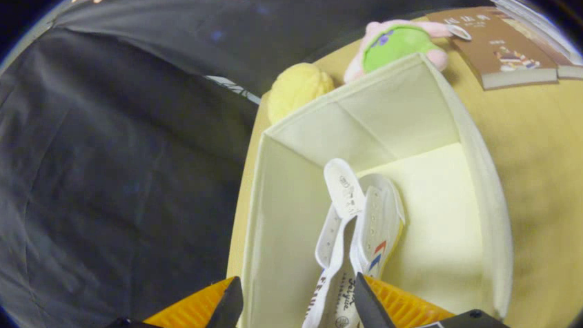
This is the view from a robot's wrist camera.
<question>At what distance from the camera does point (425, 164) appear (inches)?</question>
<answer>Approximately 10 inches.</answer>
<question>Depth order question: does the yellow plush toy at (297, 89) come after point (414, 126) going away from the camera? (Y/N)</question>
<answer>Y.</answer>
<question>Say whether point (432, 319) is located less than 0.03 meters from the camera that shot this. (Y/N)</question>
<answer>N.</answer>
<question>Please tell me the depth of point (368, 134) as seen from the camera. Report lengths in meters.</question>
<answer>Approximately 0.23 meters.</answer>
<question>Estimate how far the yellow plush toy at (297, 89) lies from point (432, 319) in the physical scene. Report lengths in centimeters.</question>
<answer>Approximately 42 centimeters.</answer>
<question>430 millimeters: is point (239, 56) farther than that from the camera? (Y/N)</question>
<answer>Y.</answer>
